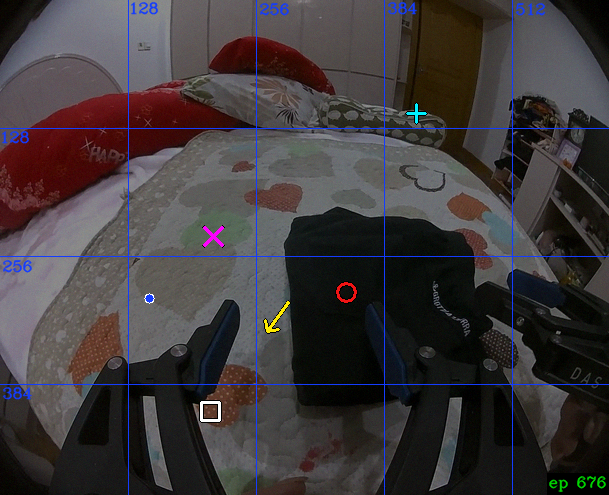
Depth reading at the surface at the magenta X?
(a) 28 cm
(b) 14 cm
(a) 28 cm
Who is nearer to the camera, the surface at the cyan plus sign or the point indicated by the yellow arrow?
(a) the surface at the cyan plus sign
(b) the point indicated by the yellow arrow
(b) the point indicated by the yellow arrow
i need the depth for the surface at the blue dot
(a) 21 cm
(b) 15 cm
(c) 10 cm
(a) 21 cm
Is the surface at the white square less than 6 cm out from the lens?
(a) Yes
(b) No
(b) No
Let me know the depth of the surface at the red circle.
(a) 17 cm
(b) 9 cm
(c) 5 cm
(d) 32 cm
(a) 17 cm
